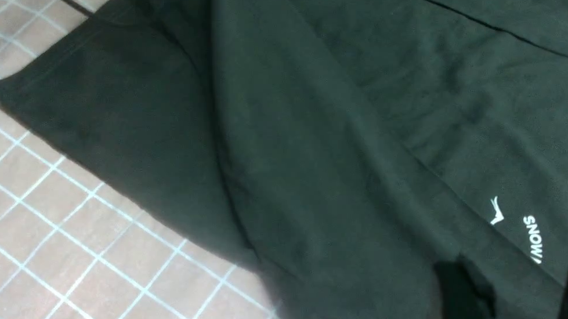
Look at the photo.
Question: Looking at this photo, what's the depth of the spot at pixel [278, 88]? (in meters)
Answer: 0.508

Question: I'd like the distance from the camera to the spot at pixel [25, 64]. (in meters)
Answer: 0.547

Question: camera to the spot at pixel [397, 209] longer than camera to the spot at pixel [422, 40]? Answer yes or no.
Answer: No

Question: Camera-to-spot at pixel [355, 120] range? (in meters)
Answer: 0.484

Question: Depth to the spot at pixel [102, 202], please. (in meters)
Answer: 0.473

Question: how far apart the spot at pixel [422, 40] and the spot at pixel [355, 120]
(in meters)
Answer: 0.117

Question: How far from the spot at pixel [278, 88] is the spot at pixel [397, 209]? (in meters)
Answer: 0.164

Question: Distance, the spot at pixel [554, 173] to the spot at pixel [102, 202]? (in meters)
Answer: 0.393

